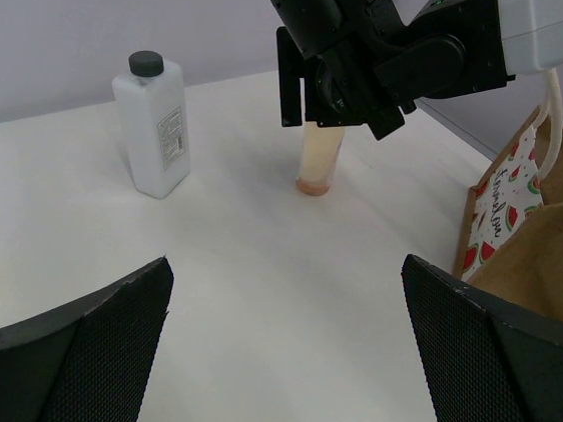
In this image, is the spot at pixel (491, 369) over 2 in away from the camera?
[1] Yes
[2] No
[1] Yes
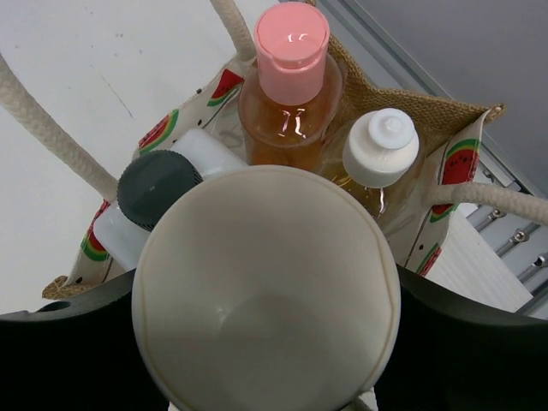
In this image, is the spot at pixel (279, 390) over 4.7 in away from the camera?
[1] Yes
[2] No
[2] No
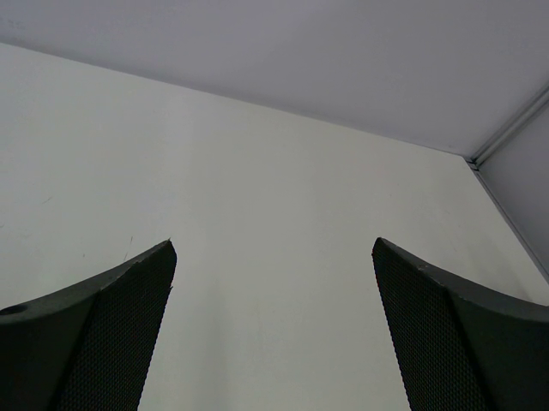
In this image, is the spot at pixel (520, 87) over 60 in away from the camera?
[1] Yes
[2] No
[2] No
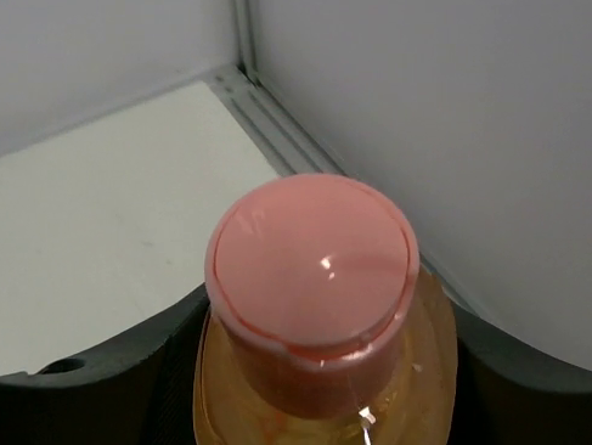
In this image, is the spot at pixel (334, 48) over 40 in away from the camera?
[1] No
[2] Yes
[1] No
